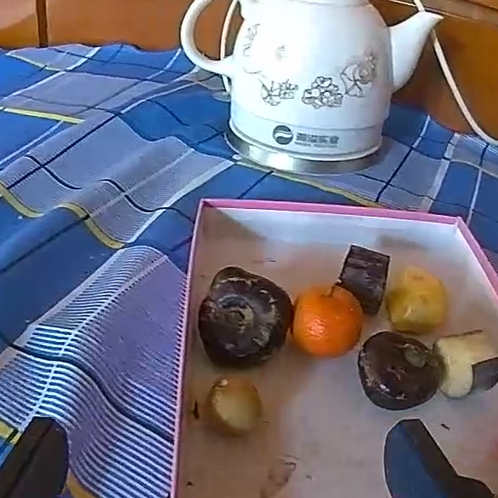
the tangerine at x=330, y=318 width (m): 0.037
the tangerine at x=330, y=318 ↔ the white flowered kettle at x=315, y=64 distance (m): 0.240
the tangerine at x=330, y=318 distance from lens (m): 0.262
